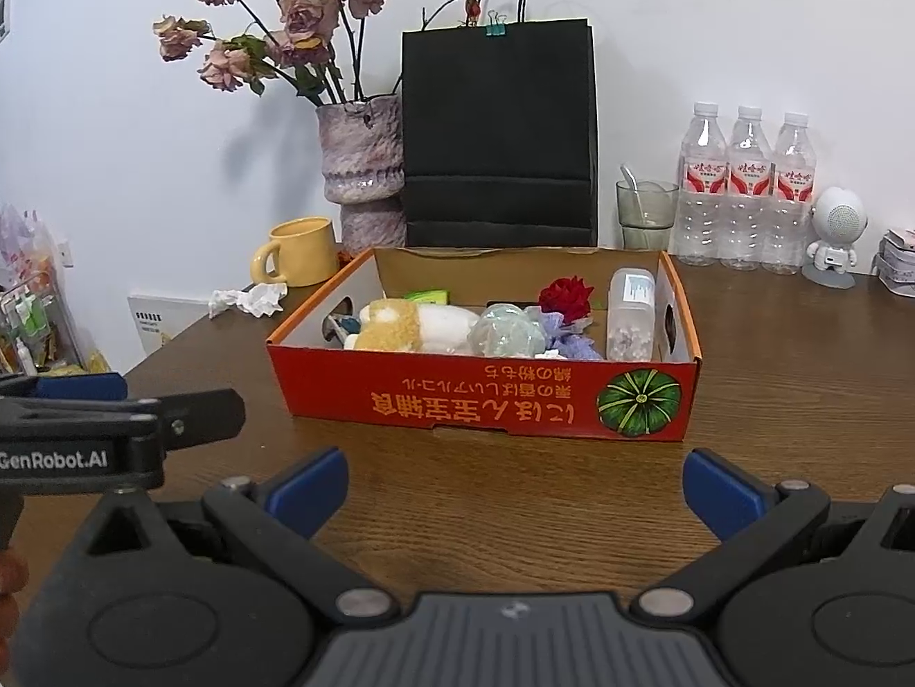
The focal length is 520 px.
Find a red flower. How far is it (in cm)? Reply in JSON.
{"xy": [568, 297], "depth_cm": 49.2}
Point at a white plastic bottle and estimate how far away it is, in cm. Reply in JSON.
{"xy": [749, 150], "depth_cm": 60.2}
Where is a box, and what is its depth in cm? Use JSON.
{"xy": [529, 397], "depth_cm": 35.8}
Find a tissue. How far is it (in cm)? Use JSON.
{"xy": [260, 300], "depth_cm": 61.0}
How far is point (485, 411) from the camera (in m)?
0.369
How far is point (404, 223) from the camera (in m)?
0.758
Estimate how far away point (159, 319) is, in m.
1.106
